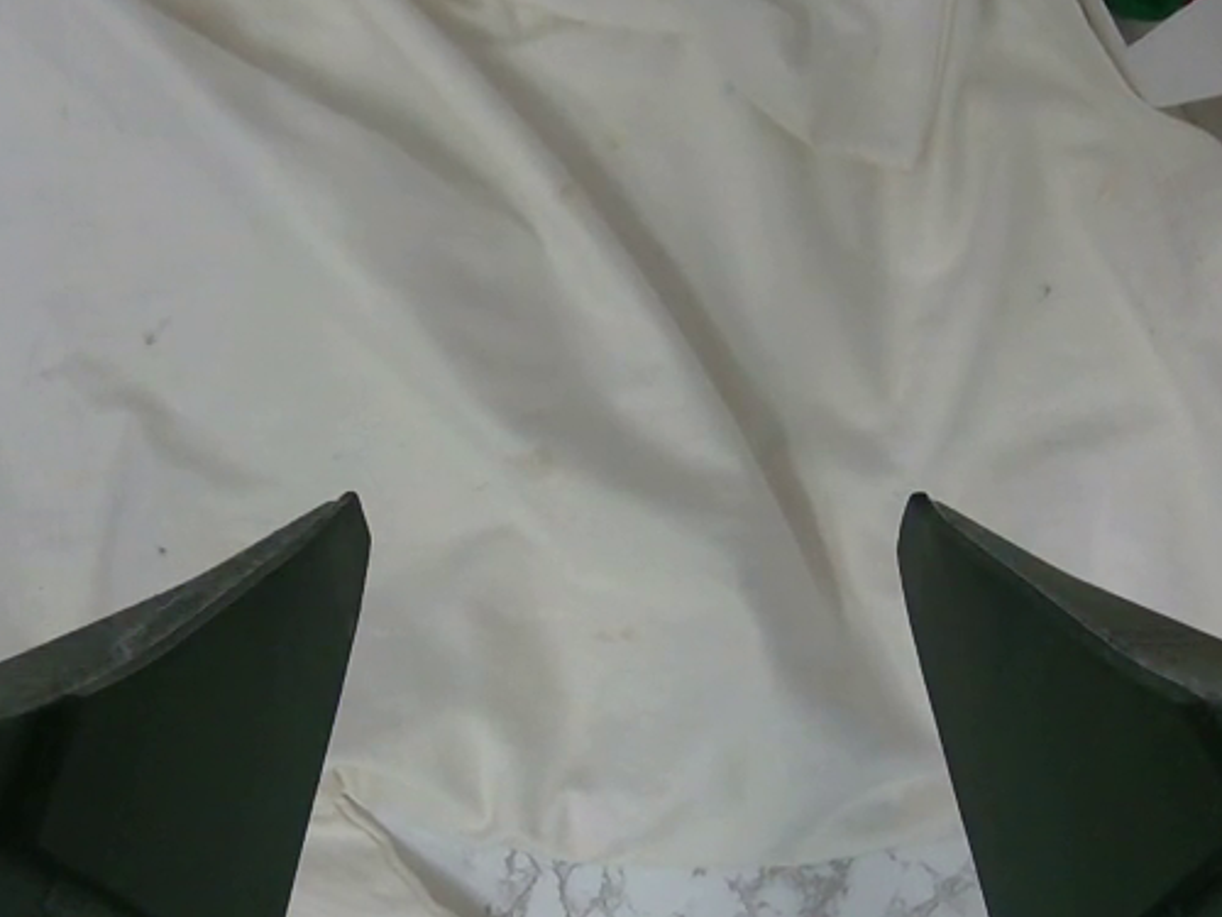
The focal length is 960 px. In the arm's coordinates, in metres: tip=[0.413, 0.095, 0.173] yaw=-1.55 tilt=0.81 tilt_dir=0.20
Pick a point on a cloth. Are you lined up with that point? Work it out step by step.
Cloth: pixel (538, 250)
Spot straight below the gripper: (728, 424)
Error right in the picture: about -0.060 m
Error up in the picture: about 0.056 m
Picture right, in the arm's axes = (cos(yaw), sin(yaw)) = (cos(-1.55), sin(-1.55)) = (0.021, -1.000)
Picture up, in the arm's axes = (-sin(yaw), cos(yaw)) = (1.000, 0.021)
Move = error right * picture right + error up * picture up = -0.060 * (0.021, -1.000) + 0.056 * (1.000, 0.021) = (0.055, 0.061) m
Goal = tip + move = (0.413, 0.095) + (0.055, 0.061) = (0.468, 0.156) m
Length of the move = sqrt(0.055^2 + 0.061^2) = 0.082 m
Lined up (within 0.02 m)? 0.082 >= 0.02, so no
